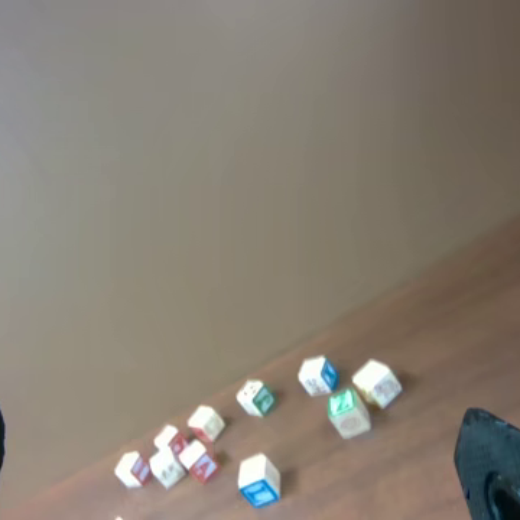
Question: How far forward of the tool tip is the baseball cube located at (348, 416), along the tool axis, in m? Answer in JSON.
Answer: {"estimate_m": 0.278}

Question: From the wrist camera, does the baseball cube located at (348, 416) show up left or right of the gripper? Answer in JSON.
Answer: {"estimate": "right"}

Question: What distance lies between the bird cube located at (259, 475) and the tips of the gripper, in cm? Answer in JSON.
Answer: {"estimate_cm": 39.5}

